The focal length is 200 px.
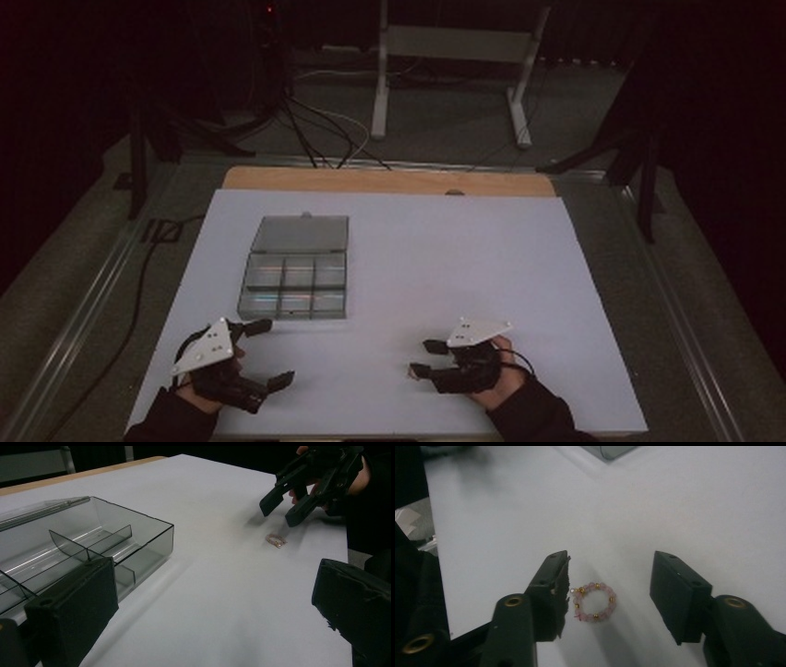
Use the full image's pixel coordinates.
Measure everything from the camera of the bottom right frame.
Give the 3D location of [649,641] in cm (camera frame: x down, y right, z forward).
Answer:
(4.9, 3.4, 11.5)

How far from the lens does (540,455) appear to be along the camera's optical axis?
0.25 metres

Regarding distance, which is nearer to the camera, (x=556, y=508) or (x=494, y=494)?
(x=556, y=508)

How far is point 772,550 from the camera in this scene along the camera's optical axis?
134 mm

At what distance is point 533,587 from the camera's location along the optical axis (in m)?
0.07

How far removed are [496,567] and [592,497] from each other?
105 millimetres

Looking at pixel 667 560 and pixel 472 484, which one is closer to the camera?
pixel 667 560

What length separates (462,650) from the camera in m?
0.06

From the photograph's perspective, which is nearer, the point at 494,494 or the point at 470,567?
the point at 470,567

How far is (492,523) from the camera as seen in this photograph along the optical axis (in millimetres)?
193

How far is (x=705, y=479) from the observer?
18.2 centimetres

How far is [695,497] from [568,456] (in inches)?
5.94

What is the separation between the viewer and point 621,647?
115 millimetres

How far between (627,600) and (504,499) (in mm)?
168

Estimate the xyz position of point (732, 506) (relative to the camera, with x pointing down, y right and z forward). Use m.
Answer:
(-0.040, 0.115, 0.159)

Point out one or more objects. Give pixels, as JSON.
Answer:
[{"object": "small bead bracelet", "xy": [593, 602]}]

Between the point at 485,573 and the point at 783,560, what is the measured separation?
0.699 feet

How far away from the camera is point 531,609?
0.211 ft
